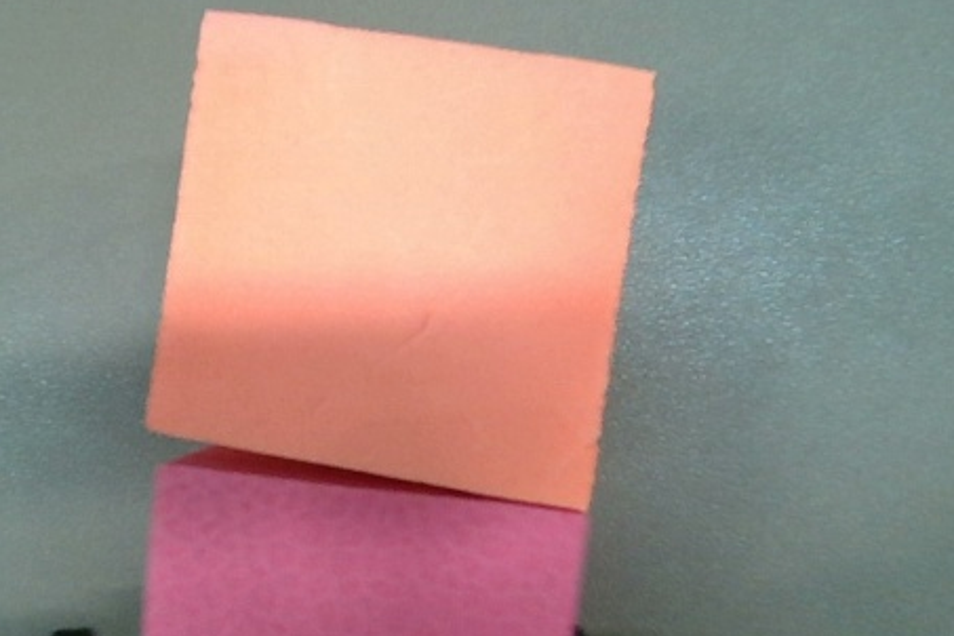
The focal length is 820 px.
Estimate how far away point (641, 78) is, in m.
0.101
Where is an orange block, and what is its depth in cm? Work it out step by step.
Location: (407, 207)
Edges: (176, 224), (620, 290)
Size in the image = √((620 - 176)² + (290 - 224)²) = 449 px
True size ≈ 5.9 cm
Depth = focal length × true size / size in the image = 820 × 5.9 / 449 = 10.8 cm
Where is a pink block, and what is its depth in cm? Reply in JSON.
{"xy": [361, 634], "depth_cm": 11.0}
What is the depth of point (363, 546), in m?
0.110
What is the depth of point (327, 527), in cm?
11.1
